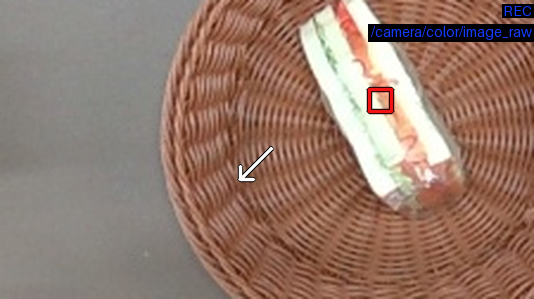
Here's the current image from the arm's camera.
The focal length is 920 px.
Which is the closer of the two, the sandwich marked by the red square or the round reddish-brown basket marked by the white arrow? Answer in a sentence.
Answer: Between the sandwich marked by the red square and the round reddish-brown basket marked by the white arrow, the one closer to the camera is the sandwich.
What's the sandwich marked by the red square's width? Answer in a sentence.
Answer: The breadth of the sandwich marked by the red square is about 50 mm.
